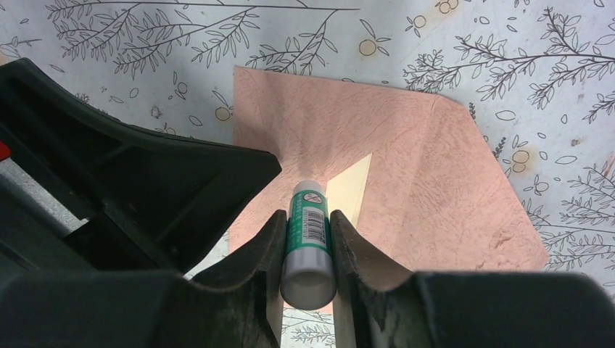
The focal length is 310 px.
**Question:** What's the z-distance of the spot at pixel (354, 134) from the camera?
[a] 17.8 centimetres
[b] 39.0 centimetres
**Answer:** a

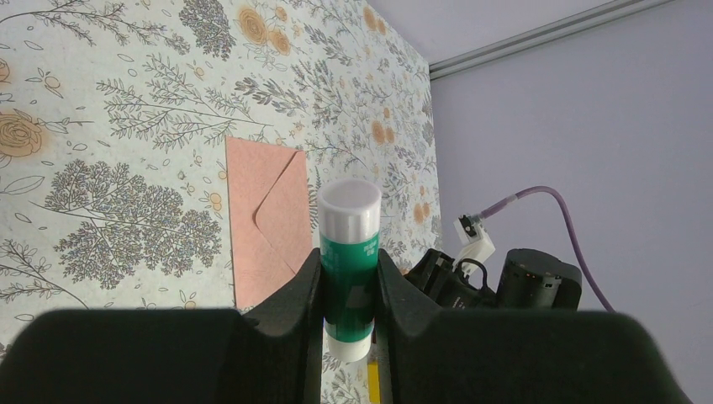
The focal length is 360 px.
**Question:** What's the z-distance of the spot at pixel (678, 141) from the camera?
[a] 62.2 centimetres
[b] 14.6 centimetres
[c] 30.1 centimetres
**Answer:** a

